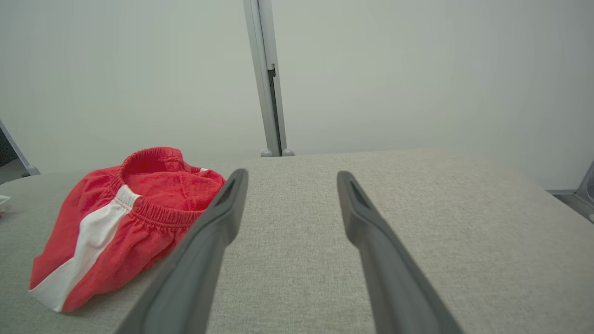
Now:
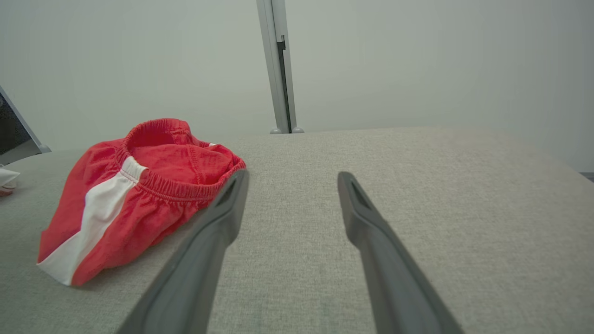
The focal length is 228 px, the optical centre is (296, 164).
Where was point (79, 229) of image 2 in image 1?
[72, 256]
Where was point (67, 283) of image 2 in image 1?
[58, 309]
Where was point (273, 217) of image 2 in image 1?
[260, 241]
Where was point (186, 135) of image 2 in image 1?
[179, 162]
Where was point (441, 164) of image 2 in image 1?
[419, 187]
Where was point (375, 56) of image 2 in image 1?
[359, 84]
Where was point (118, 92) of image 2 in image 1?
[111, 114]
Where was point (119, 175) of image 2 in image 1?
[114, 203]
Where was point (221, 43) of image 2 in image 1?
[214, 70]
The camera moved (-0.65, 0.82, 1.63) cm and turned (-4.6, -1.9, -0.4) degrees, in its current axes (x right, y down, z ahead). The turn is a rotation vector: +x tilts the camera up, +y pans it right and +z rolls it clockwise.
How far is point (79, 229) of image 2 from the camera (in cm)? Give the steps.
Match in image 1: (72, 256)
Lens distortion: too large to triangulate
Depth by eye ≈ 18.1 cm
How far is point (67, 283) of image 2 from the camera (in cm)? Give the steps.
Match in image 1: (58, 309)
Lens distortion: too large to triangulate
Depth by eye ≈ 18.2 cm
